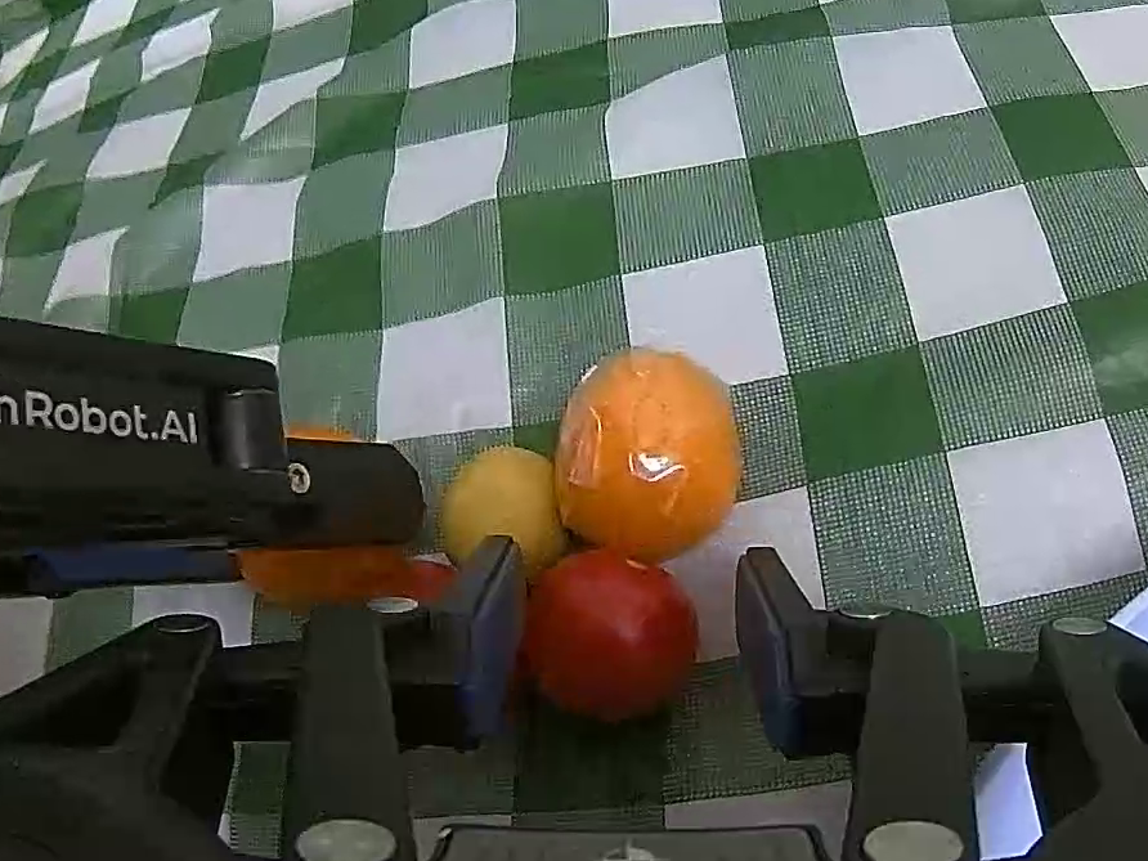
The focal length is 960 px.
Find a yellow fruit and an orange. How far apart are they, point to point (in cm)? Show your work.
Yellow fruit: at (499, 490), depth ≈ 18.2 cm
Orange: at (650, 439), depth ≈ 17.0 cm
Difference in the image plane ≈ 3.1 cm
Depth difference = 18.2 - 17.0 = 1.2 cm
Straight-line distance = √(difference in the image plane² + depth difference²) = √(3.1² + 1.2²) = 3.3 cm
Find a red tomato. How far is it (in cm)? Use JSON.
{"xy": [608, 624], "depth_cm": 15.6}
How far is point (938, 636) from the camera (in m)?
0.089
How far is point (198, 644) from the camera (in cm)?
8.4
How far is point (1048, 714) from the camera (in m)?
0.079
